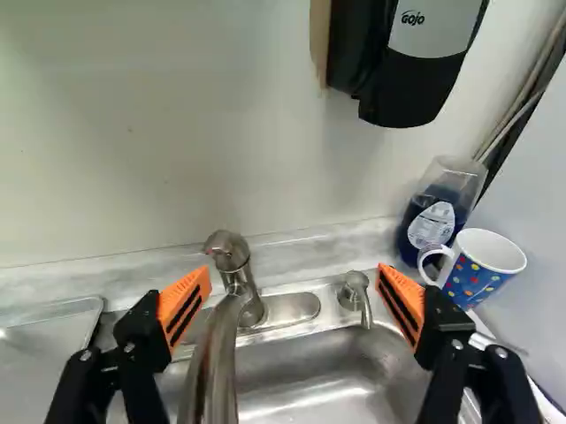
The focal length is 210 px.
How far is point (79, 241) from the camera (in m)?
0.33
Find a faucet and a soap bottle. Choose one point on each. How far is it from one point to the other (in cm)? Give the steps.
Faucet: pixel (209, 402), depth ≈ 13.1 cm
Soap bottle: pixel (451, 185), depth ≈ 30.6 cm
Gap in the image plane ≈ 33.2 cm
Depth gap = 30.6 - 13.1 = 17.5 cm
Straight-line distance = √(gap in the image plane² + depth gap²) = √(33.2² + 17.5²) = 37.5 cm
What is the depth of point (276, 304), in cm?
38.8
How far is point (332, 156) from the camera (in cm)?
32.5
